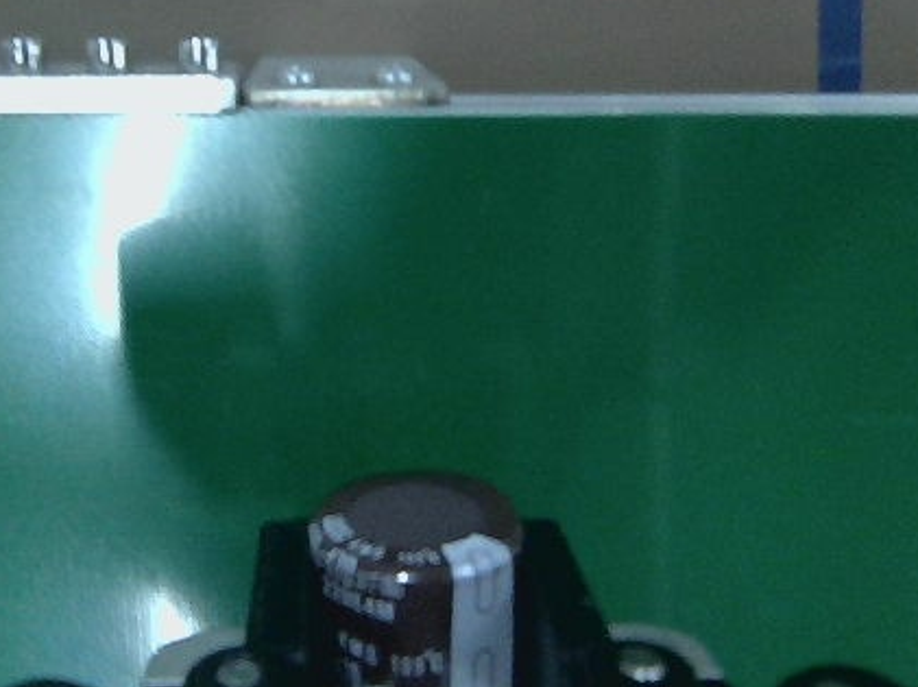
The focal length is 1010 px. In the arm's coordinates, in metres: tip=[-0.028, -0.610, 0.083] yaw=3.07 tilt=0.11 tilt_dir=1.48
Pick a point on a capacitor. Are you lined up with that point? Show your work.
Capacitor: pixel (417, 550)
Going straight down, the gripper lands at: (406, 583)
Error right in the picture ≈ 0.000 m
Error up in the picture ≈ 0.017 m
Picture right, in the arm's axes = (cos(yaw), sin(yaw)) = (cos(3.07), sin(3.07)) = (-0.997, 0.072)
Picture up, in the arm's axes = (-sin(yaw), cos(yaw)) = (-0.072, -0.997)
Move = error right * picture right + error up * picture up = 0.000 * (-0.997, 0.072) + 0.017 * (-0.072, -0.997) = (-0.001, -0.017) m
New position = tip + move = (-0.028, -0.610) + (-0.001, -0.017) = (-0.029, -0.627) m
Distance to move = sqrt((-0.001)^2 + (-0.017)^2) = 0.017 m
Lined up (within 0.02 m)? 0.017 < 0.02, so yes
